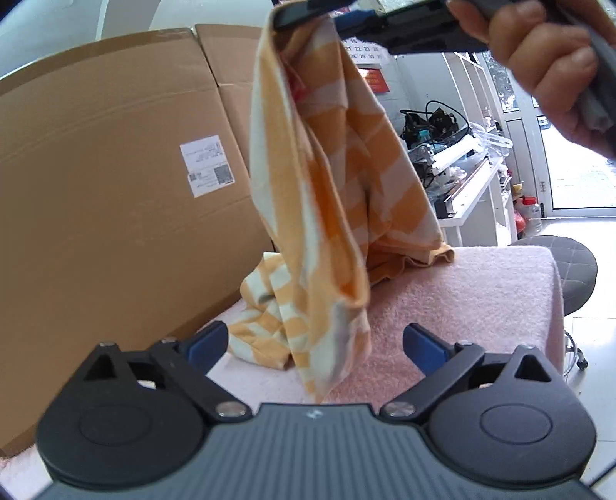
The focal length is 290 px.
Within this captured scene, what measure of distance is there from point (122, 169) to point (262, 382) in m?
0.332

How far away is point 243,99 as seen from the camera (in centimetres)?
47.8

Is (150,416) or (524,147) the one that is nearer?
(150,416)

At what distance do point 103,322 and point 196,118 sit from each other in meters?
0.343

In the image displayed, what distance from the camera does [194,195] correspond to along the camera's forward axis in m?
0.404

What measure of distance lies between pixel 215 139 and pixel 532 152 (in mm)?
2484

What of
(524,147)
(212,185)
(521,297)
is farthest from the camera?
(524,147)

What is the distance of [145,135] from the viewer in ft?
1.120

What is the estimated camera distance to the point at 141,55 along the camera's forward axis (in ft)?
1.049

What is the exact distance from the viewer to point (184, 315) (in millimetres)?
396

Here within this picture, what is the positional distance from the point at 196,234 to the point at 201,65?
12.41 inches

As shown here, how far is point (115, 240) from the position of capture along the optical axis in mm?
316

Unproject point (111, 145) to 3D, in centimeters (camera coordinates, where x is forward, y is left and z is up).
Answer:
(30.4, 28.5, 15.5)

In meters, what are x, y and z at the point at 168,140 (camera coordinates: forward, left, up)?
(0.369, 0.223, 0.176)

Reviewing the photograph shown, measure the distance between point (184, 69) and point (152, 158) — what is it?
0.183 metres

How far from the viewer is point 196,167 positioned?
407 mm

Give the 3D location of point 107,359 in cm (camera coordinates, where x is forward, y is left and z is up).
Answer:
(7.3, 7.0, -3.4)

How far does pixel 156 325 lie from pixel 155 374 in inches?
13.38

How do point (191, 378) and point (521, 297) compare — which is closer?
point (191, 378)

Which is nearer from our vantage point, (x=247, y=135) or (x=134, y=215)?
(x=134, y=215)

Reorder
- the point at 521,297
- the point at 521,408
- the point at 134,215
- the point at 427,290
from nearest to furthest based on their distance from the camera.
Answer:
the point at 521,408
the point at 521,297
the point at 427,290
the point at 134,215

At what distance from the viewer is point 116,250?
12.48 inches

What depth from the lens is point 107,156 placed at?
300 millimetres
